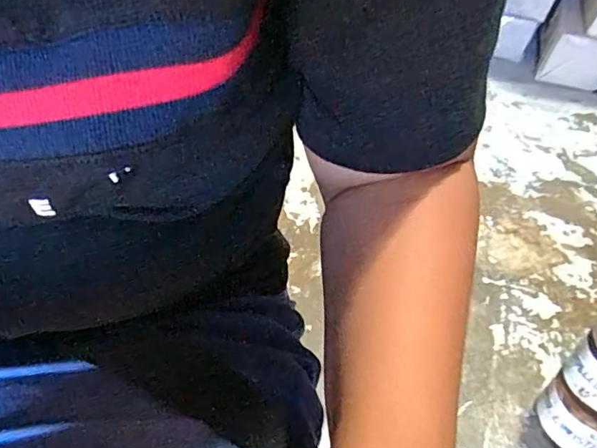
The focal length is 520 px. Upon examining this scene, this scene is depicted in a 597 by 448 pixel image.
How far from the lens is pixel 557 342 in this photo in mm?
553

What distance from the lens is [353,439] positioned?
0.166 metres

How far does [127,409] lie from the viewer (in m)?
0.235

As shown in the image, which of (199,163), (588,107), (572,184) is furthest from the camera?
(588,107)

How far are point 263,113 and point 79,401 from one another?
0.162 meters

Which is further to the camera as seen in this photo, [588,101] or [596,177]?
[588,101]

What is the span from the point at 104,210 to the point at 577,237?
2.046 feet

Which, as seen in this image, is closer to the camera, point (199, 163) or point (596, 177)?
point (199, 163)

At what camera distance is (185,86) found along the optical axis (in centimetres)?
16.7

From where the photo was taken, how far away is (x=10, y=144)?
0.176 metres

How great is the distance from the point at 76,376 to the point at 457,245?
19.6 centimetres

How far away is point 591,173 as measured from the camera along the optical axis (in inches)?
31.52

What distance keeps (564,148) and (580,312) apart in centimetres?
34.5

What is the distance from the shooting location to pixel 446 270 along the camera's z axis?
246 mm

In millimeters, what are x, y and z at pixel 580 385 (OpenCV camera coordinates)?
(210, 125, 429)

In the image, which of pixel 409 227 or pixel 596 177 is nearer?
pixel 409 227

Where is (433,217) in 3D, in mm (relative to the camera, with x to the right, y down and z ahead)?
(61, -2, 263)

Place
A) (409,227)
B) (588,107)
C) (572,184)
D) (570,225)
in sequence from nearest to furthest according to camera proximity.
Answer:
(409,227)
(570,225)
(572,184)
(588,107)

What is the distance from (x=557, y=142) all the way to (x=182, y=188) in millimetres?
774

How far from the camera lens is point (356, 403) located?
18.0 centimetres

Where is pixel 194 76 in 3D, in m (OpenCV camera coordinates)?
(-0.034, -0.046, 0.165)

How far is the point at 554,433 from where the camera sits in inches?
18.07

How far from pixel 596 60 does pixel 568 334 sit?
603 millimetres
